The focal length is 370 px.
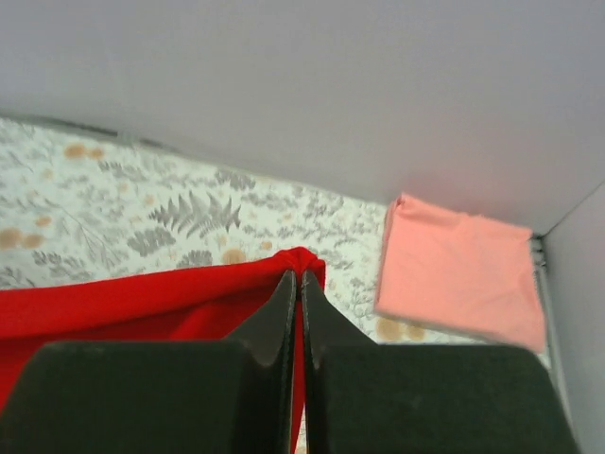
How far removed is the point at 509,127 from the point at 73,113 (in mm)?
772

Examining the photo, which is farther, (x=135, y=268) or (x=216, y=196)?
(x=216, y=196)

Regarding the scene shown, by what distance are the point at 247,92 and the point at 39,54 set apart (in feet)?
1.209

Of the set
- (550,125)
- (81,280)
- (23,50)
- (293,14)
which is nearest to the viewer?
(293,14)

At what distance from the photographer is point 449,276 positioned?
579mm

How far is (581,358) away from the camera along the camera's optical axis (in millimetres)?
541

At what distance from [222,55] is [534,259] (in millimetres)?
630

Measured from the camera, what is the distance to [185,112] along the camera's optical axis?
650 millimetres

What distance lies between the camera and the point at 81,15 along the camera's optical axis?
54.9cm

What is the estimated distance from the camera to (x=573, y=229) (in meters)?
0.616

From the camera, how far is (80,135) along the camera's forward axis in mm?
716

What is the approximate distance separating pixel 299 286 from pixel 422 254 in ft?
1.665

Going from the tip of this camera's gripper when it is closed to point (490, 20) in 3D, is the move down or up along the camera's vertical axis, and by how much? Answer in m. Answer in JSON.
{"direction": "up", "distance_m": 0.266}

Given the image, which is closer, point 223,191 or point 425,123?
point 425,123

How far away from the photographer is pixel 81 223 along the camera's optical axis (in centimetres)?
60.5

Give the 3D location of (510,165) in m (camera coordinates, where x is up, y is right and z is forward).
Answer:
(0.103, 0.328, 0.581)

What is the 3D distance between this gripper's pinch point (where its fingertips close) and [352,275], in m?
0.459

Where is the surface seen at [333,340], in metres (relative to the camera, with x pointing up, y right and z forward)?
(-0.024, 0.007, 0.081)

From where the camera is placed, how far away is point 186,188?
0.666 meters

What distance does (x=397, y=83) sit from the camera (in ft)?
1.697

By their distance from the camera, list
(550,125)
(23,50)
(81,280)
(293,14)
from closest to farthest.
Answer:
(293,14) → (550,125) → (81,280) → (23,50)

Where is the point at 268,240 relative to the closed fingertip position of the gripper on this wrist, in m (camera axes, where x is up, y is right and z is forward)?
(0.003, -0.055, 0.472)

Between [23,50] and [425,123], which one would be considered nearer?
[425,123]

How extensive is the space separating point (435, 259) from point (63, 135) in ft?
2.373

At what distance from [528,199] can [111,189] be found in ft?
2.369

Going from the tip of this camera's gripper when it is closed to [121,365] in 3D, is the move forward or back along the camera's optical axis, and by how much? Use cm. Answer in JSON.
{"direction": "back", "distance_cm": 11.6}

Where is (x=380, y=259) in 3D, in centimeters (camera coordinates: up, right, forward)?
(-4.7, 13.0, 62.1)
